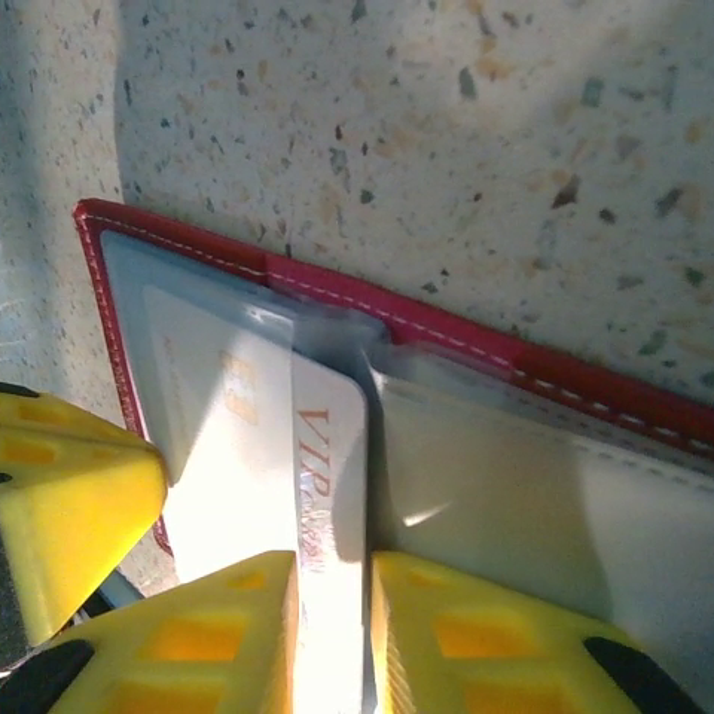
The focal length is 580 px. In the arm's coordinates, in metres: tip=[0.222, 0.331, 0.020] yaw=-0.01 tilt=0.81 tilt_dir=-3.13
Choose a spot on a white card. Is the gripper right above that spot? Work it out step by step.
White card: at (250, 448)
Where the gripper would land: (333, 579)
Error right in the image ≈ -0.019 m
Error up in the image ≈ 0.016 m
Image right, in the arm's axes = (cos(yaw), sin(yaw)) = (cos(-0.01), sin(-0.01)) = (1.000, -0.010)
Image up, in the arm's axes = (-sin(yaw), cos(yaw)) = (0.010, 1.000)
Move = error right × image right + error up × image up = -0.019 × (1.000, -0.010) + 0.016 × (0.010, 1.000) = (-0.019, 0.016) m
Goal = tip + move = (0.222, 0.331) + (-0.019, 0.016) = (0.203, 0.347) m
Distance to move = √((-0.019)² + 0.016²) = 0.025 m
Lined up (within 0.02 m)? 0.025 ≥ 0.02, so no
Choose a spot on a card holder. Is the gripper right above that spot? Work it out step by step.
Card holder: at (502, 353)
Where the gripper would land: (333, 579)
Error right in the image ≈ 0.020 m
Error up in the image ≈ 0.044 m
Image right, in the arm's axes = (cos(yaw), sin(yaw)) = (cos(-0.01), sin(-0.01)) = (1.000, -0.010)
Image up, in the arm's axes = (-sin(yaw), cos(yaw)) = (0.010, 1.000)
Move = error right × image right + error up × image up = 0.020 × (1.000, -0.010) + 0.044 × (0.010, 1.000) = (0.020, 0.044) m
Goal = tip + move = (0.222, 0.331) + (0.020, 0.044) = (0.242, 0.375) m
Distance to move = √(0.020² + 0.044²) = 0.048 m
Lined up (within 0.02 m)? 0.048 ≥ 0.02, so no
